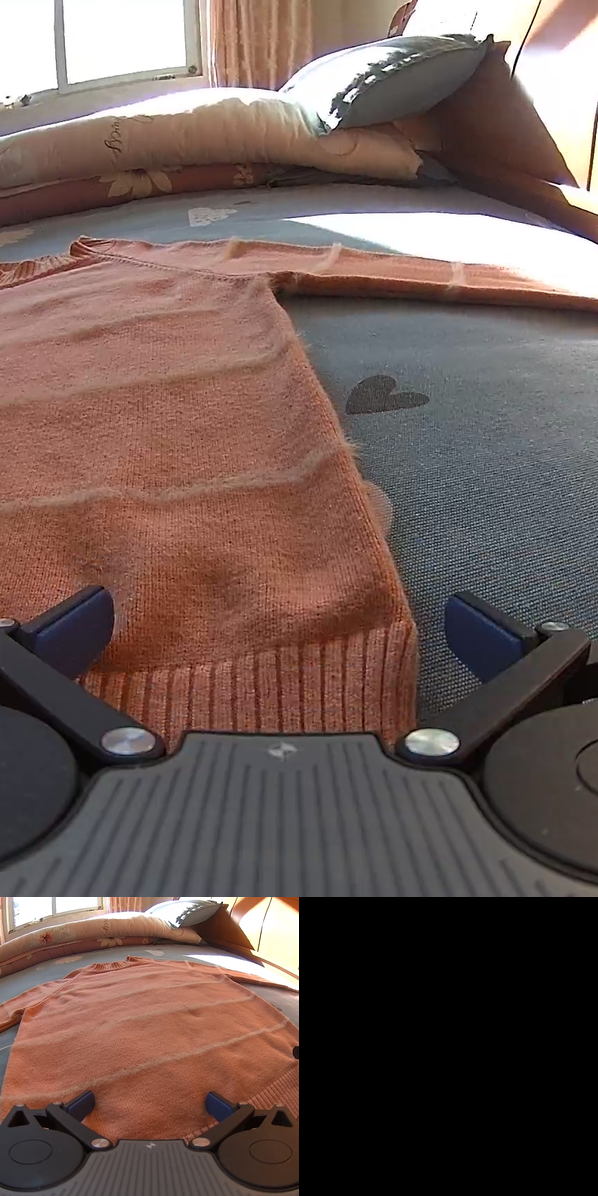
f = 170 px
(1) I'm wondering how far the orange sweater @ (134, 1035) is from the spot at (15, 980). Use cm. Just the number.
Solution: 66.1
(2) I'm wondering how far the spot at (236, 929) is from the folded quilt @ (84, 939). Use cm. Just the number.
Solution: 85.9
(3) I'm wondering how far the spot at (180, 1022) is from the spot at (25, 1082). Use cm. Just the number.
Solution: 21.2
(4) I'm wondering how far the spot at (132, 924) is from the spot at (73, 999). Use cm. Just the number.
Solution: 73.8
